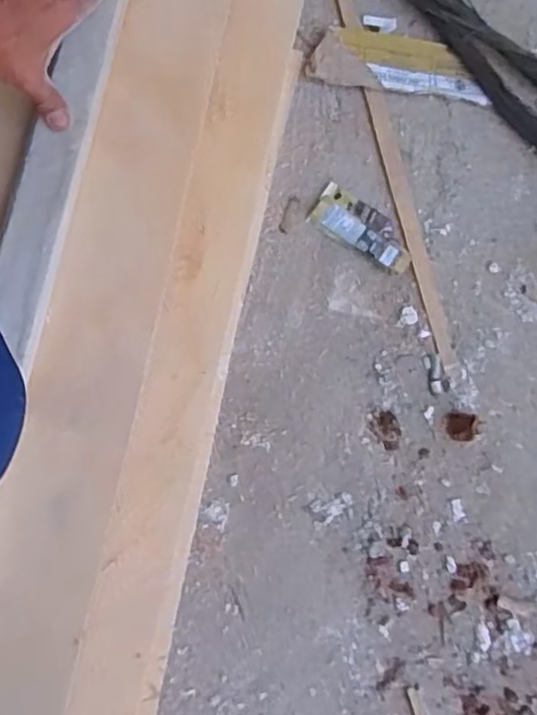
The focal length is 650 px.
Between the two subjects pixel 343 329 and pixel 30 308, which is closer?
pixel 30 308

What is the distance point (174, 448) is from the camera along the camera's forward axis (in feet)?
2.116

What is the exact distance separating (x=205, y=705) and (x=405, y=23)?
736 mm

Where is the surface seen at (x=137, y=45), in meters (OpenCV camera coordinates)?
(-0.130, -0.311, 0.587)

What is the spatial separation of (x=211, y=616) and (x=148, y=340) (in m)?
0.278

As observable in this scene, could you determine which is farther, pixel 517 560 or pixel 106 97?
pixel 517 560

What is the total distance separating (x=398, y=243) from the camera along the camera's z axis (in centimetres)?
69.9

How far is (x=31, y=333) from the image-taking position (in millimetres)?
545

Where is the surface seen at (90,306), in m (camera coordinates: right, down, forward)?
(-0.165, -0.050, 0.576)

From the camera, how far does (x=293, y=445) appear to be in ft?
2.264

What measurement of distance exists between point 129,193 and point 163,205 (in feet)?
0.113

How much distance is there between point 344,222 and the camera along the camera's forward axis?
2.272 feet

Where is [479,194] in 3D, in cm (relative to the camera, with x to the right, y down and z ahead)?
(22.8, -18.5, 71.9)

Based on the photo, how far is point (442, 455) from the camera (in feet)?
2.331

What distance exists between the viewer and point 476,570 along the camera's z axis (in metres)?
0.708

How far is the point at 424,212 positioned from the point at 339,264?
11.2 cm

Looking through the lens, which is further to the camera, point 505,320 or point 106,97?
point 505,320

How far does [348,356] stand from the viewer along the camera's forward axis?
0.699 metres

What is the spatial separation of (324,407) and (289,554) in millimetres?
146

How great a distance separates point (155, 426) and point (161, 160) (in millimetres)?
259

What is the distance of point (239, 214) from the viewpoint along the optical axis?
66.8 cm
